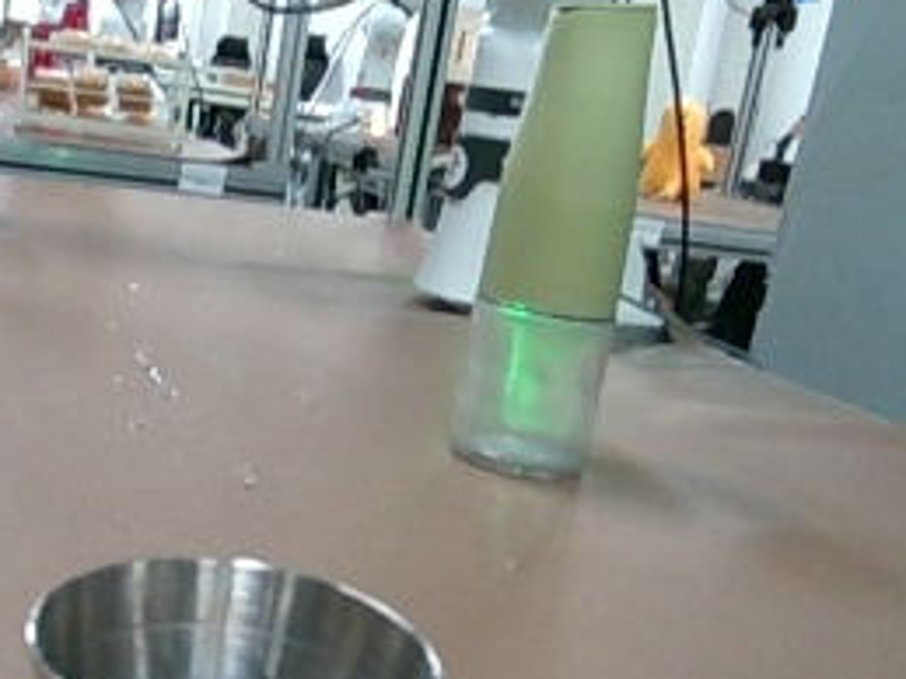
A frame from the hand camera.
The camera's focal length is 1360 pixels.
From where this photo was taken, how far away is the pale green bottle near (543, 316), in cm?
67.7 centimeters
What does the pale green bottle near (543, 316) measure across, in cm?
6.5 centimeters
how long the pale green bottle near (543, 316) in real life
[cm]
23.4 centimeters
